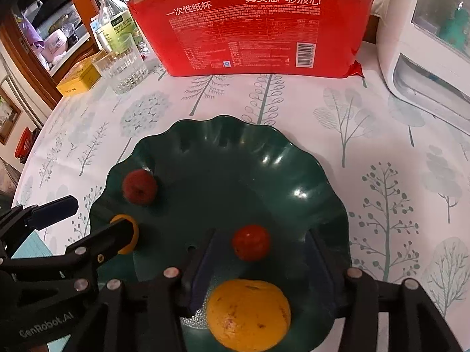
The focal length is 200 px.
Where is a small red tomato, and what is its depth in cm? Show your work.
Position in the image: (250, 241)
Edge pixels: (232, 243), (270, 243)
Span in pixels = 270 - 232 = 38 px
Actual span ≈ 2.8 cm
Depth = focal length * actual span / span in pixels = 200 * 2.8 / 38 = 14.7 cm
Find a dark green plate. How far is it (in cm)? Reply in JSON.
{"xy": [227, 174], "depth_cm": 18.1}
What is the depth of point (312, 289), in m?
0.130
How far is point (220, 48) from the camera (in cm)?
20.8
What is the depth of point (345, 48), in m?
0.189
